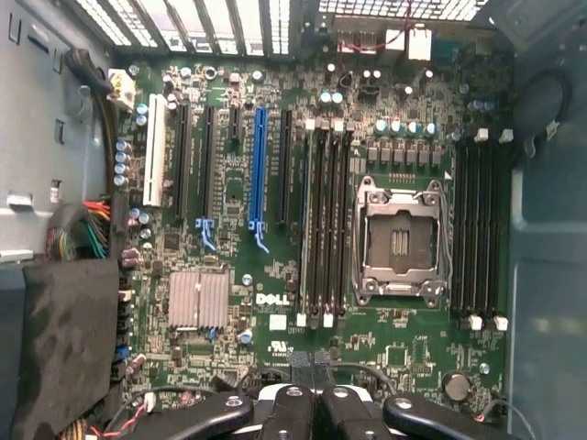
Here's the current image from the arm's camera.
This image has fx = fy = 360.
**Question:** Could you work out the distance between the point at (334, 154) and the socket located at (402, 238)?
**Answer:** 8.7 cm.

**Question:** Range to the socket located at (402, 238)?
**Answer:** 29.1 cm.

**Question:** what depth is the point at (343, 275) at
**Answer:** 28.8 cm.

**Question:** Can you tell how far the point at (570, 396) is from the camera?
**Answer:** 22.8 cm.

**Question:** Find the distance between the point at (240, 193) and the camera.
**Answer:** 29.1 cm.

